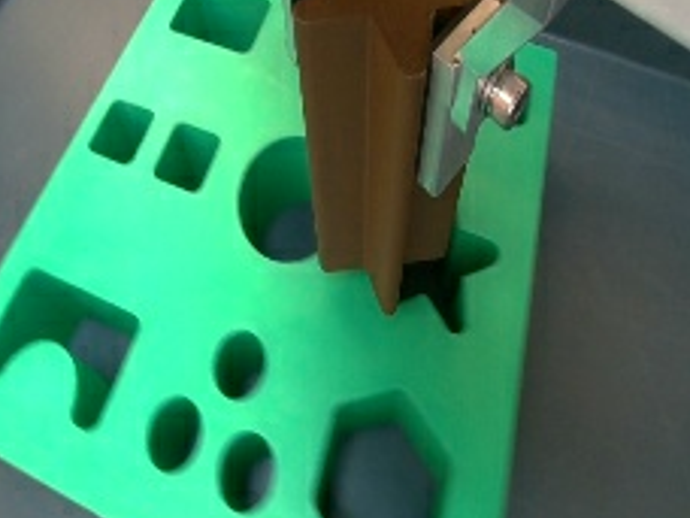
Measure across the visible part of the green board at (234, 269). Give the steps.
Physical size ~ 23.1 cm
Edge pixels: (15, 243), (528, 306)
Size in the image = sqrt((528 - 15)**2 + (306 - 243)**2) = 517 px
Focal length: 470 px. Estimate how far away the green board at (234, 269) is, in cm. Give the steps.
Distance = focal length * physical size / size in the image = 470 * 23.1 / 517 = 21.0 cm
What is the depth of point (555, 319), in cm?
24.7
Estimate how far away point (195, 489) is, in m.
0.174
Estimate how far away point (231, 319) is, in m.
0.199
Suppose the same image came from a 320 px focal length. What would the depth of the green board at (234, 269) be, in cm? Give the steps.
Distance = focal length * physical size / size in the image = 320 * 23.1 / 517 = 14.3 cm
